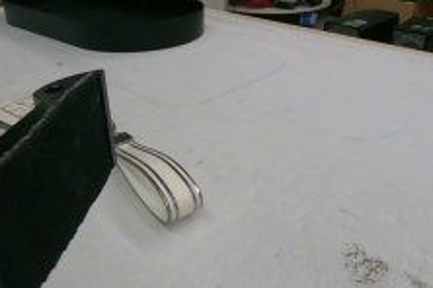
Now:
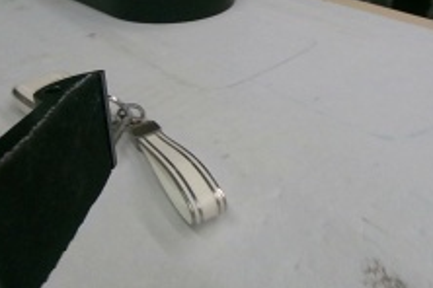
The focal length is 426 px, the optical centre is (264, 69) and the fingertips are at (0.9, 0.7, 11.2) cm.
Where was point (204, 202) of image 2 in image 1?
[180, 199]
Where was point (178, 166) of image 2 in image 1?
[154, 167]
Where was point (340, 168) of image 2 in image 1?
[315, 167]
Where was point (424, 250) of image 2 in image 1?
[401, 233]
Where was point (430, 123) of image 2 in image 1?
[398, 126]
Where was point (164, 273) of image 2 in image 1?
[140, 269]
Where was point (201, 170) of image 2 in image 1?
[178, 170]
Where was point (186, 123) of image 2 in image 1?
[158, 135]
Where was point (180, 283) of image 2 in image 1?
[157, 277]
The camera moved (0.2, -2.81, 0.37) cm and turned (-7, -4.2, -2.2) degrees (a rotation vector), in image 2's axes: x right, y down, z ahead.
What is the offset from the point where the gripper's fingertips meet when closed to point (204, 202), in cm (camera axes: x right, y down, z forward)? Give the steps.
In image 1: (180, 199)
Lens distortion: small
With the camera's turn undone = (180, 199) rotated by (7, 4.2, 2.2) degrees = (210, 140)
Disparity in y = 140 - 202 = -62 px
Pixels from centre = 140 - 69 = 71 px
Depth = (focal length · move down - pixels from centre · move ahead) / disparity = (426 · (-2.81) - 71 · 0.37) / (-62) = (-1197.06 - 26.27) / (-62) = -1223.33 / (-62) = 19.7 cm
Right of the camera = (x - centre x) · depth / focal length = (204 - 264) · 19.7 / 426 = -2.8 cm
Down from the camera = (y - centre y) · depth / focal length = (202 - 69) · 19.7 / 426 = 6.2 cm
Offset = (right, down, depth) - fingertips = (-2.8, 6.2, 19.7) - (0.9, 0.7, 11.2) = (-3.7, 5.5, 8.5) cm
Between the fingers? no
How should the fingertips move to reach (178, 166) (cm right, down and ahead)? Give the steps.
In image 1: (154, 167)
Lens distortion: small
With the camera's turn undone = (154, 167) rotated by (7, 4.2, 2.2) degrees = (186, 109)
Disparity in y = 109 - 166 = -57 px
Pixels from centre = 109 - 69 = 40 px
Depth = (focal length · move down - pixels from centre · move ahead) / disparity = (426 · (-2.81) - 40 · 0.37) / (-57) = (-1197.06 - 14.8) / (-57) = -1211.86 / (-57) = 21.3 cm
Right of the camera = (x - centre x) · depth / focal length = (178 - 264) · 21.3 / 426 = -4.3 cm
Down from the camera = (y - centre y) · depth / focal length = (166 - 69) · 21.3 / 426 = 4.8 cm
Offset = (right, down, depth) - fingertips = (-4.3, 4.8, 21.3) - (0.9, 0.7, 11.2) = (-5.2, 4.1, 10.1) cm
Between the fingers? no
